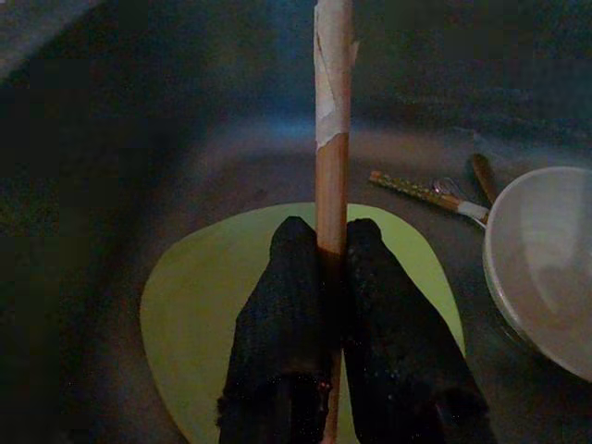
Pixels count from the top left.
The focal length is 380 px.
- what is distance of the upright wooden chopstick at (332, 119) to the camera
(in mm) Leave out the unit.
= 82
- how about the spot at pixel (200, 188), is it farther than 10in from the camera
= yep
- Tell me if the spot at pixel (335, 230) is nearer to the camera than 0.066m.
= nope
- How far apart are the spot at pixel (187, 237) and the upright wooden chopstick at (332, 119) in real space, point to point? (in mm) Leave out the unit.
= 243
